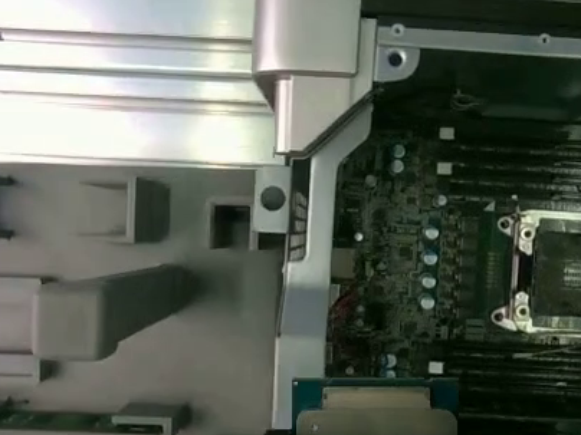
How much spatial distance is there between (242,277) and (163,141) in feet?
0.329

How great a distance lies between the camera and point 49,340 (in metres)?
0.225

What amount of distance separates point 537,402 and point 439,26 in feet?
0.804

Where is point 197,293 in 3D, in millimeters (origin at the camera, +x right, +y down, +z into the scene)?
(-57, 48, 361)

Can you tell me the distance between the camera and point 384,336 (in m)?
0.338

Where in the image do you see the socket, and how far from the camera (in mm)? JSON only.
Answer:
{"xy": [575, 284], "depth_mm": 327}

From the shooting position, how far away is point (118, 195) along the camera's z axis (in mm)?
365

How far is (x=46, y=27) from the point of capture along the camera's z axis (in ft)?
1.245

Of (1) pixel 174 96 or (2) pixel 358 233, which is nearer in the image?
(2) pixel 358 233

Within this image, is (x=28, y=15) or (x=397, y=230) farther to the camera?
(x=28, y=15)

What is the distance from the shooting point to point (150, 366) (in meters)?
0.363

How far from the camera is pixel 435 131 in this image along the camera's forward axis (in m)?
0.337

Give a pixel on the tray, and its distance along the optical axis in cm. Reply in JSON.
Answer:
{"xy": [71, 313], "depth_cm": 22.4}

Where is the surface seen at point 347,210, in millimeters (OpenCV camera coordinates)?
(35, -4, 343)

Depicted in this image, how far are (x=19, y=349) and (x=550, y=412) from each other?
0.330 m

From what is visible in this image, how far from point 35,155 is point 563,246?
0.334 m

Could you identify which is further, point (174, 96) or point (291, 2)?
point (174, 96)

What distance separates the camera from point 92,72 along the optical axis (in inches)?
14.82

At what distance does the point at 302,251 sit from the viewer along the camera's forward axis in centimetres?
20.9
